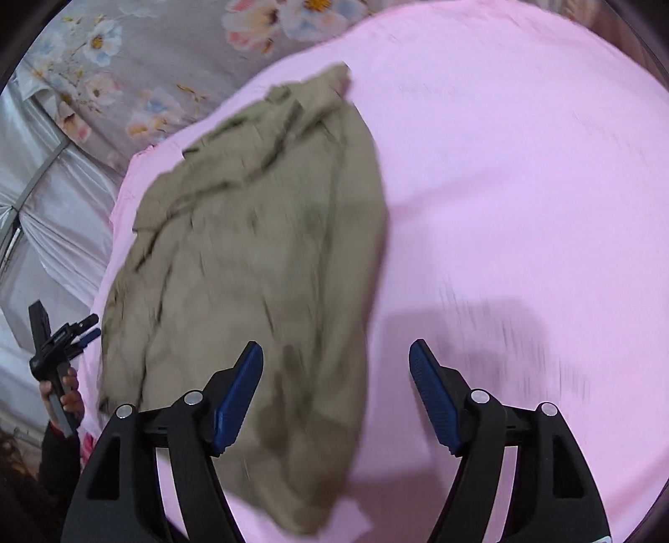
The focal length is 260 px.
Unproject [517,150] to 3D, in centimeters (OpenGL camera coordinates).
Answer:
(14.6, 10.5, -15.1)

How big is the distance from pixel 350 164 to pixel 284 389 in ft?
0.552

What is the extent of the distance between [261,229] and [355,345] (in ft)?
0.387

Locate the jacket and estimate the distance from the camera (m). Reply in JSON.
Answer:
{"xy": [259, 234], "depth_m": 0.194}

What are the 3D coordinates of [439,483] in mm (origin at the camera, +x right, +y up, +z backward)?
(53, -104, -94)

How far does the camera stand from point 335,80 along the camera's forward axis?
281 millimetres

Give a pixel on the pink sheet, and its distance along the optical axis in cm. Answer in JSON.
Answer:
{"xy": [523, 188], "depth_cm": 13.9}

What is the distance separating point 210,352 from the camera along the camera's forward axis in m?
0.169

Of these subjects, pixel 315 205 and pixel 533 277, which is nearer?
pixel 533 277

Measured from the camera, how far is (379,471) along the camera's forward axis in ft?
0.361

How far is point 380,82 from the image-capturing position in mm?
289

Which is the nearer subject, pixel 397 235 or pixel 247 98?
pixel 397 235

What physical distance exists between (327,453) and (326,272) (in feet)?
0.356

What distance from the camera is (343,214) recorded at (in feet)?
0.567

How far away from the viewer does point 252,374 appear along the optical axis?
9.8 cm

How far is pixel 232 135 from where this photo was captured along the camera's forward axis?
323 millimetres

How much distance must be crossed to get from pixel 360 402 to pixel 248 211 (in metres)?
0.177

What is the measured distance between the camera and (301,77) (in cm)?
42.4

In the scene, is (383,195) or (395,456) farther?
(383,195)
